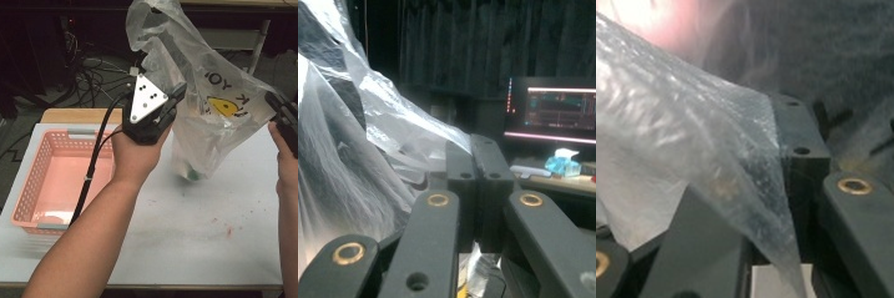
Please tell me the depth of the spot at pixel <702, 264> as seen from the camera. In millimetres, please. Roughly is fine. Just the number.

62

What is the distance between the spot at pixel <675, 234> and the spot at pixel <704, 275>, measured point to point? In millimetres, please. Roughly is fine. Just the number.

13

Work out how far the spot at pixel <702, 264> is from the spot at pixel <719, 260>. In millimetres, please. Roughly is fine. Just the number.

3

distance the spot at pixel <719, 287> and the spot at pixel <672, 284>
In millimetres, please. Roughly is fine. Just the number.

7

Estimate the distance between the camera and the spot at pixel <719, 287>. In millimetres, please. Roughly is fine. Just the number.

57

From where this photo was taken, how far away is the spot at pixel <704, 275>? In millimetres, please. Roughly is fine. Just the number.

60

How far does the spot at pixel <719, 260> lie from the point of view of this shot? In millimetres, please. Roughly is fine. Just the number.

63

